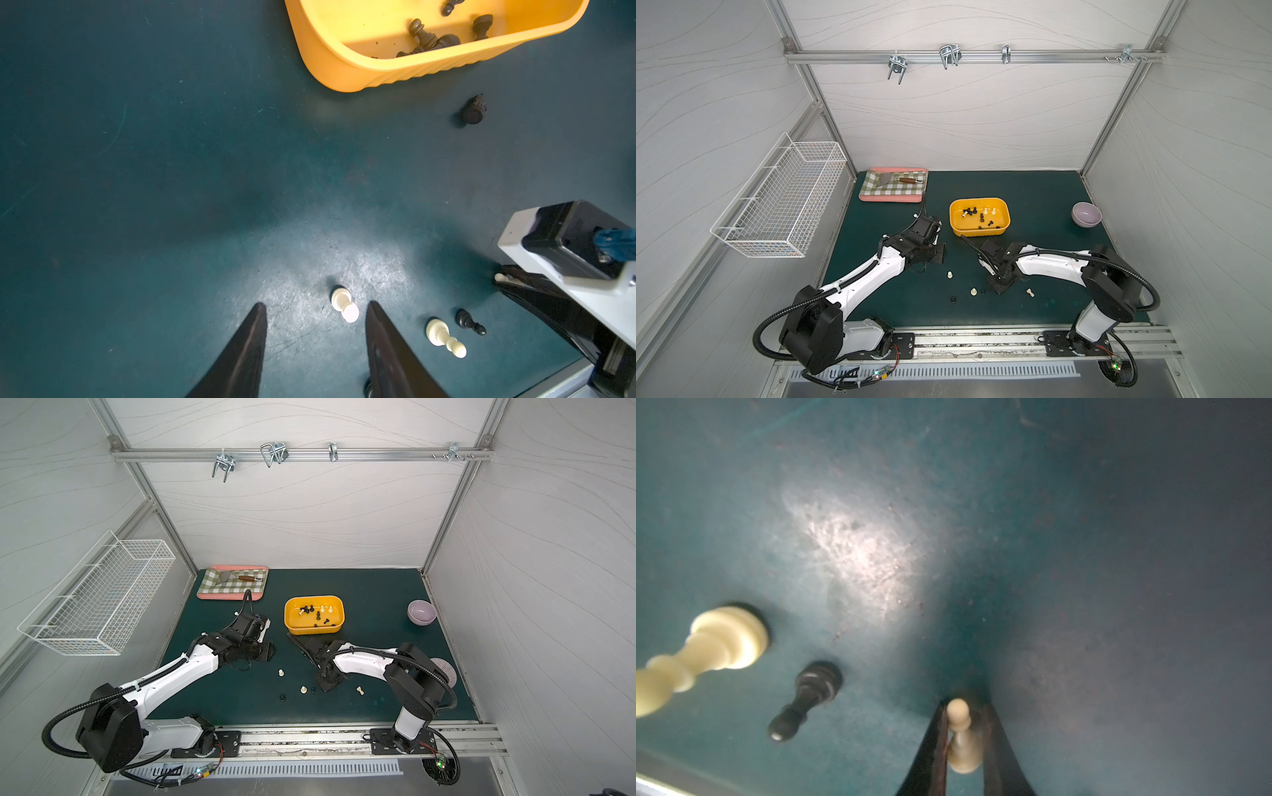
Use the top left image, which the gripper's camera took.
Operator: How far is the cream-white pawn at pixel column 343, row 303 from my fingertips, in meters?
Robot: Around 0.092 m to the cream-white pawn at pixel column 343, row 303.
